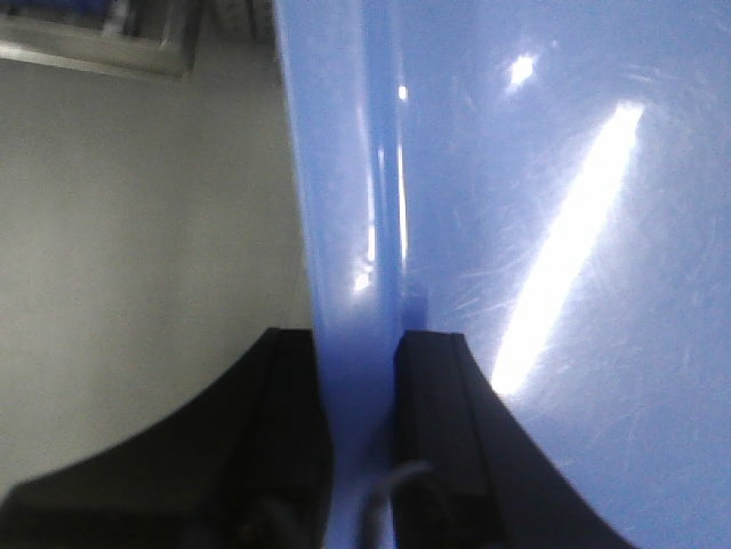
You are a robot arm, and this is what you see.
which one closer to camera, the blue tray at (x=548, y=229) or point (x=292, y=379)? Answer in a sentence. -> Point (x=292, y=379) is nearer.
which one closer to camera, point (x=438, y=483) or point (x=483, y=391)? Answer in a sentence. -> Point (x=438, y=483) is nearer.
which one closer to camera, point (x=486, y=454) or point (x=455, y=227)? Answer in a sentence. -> Point (x=486, y=454) is nearer.
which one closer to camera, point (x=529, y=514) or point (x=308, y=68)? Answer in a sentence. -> Point (x=529, y=514) is nearer.
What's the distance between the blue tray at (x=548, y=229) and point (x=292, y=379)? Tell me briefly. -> Just about 8.6cm.
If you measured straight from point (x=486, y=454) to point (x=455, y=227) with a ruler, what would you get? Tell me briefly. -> About 7.9cm, straight-line.
